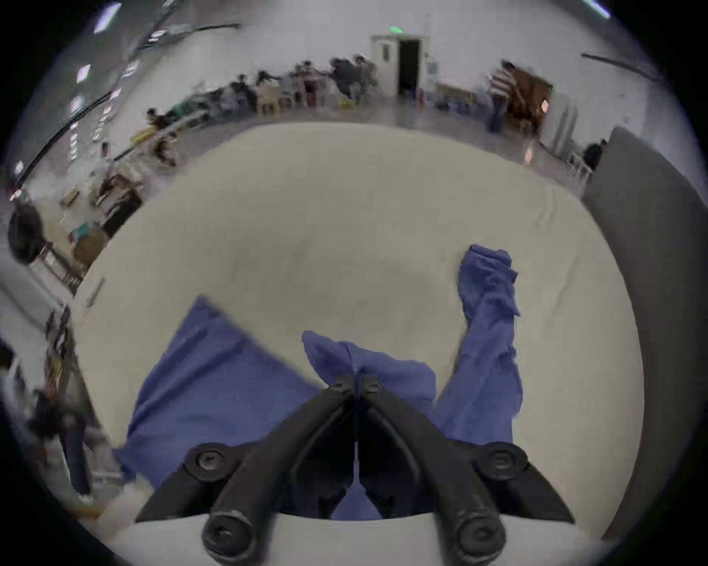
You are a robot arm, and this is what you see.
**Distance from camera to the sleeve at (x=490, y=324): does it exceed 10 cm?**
Yep.

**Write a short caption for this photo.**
Robot gripper over blue cloth

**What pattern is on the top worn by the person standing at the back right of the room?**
The top has stripes.

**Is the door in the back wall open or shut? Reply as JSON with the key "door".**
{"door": "open"}

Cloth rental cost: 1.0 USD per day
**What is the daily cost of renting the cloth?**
1.0 USD

